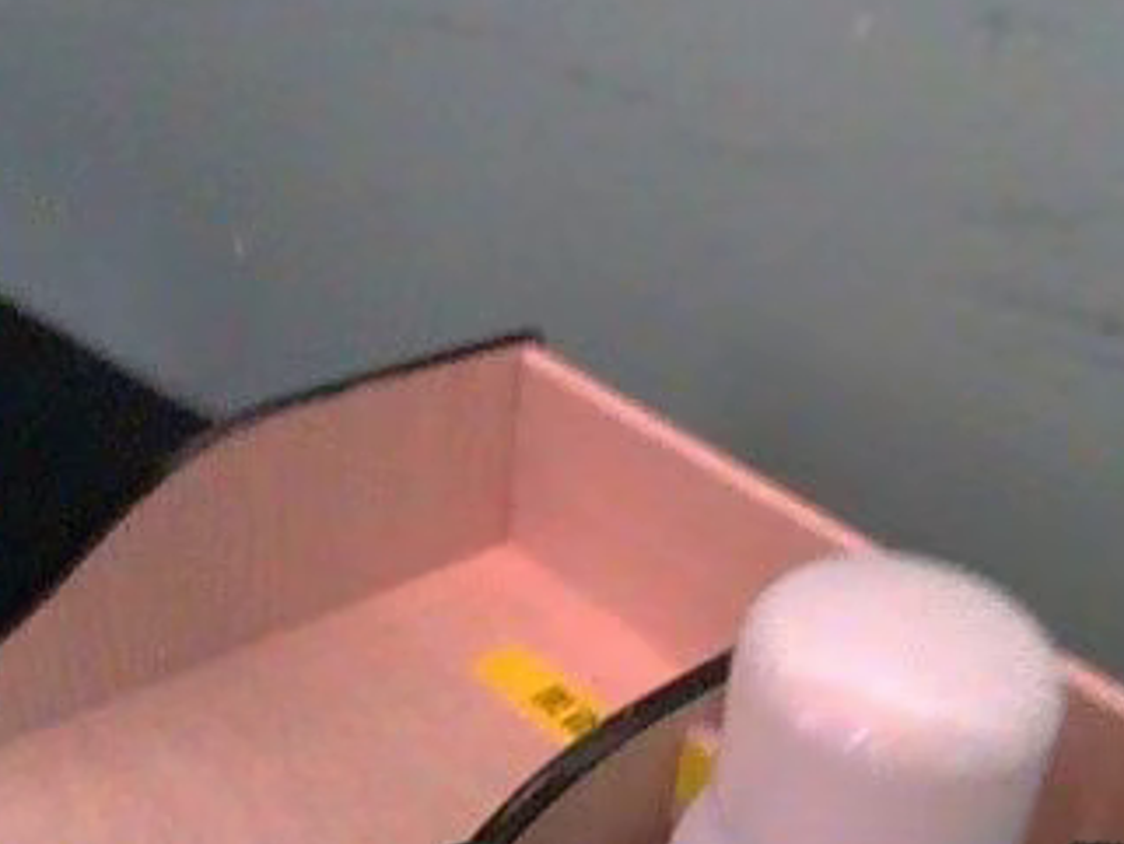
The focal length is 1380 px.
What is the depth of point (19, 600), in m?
0.43
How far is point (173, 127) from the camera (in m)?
0.50
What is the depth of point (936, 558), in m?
0.36
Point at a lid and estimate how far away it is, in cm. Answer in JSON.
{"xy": [891, 702], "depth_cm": 13.5}
